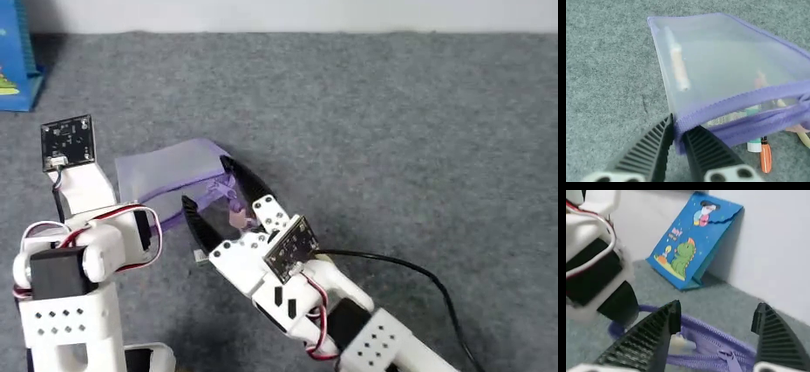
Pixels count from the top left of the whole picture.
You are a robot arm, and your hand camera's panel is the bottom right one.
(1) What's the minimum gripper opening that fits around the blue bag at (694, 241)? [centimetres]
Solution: 25
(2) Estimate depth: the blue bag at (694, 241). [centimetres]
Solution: 54
